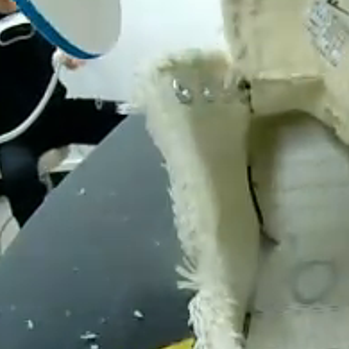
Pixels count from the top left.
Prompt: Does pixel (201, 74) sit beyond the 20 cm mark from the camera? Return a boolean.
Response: False

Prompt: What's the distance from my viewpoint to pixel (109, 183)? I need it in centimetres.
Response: 28.0 cm.

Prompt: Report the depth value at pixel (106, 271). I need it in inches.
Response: 7.5 in.

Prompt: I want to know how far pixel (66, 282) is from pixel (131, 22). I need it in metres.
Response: 1.508 m.

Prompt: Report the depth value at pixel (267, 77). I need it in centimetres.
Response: 17.4 cm.

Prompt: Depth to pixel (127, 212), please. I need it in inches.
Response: 9.4 in.

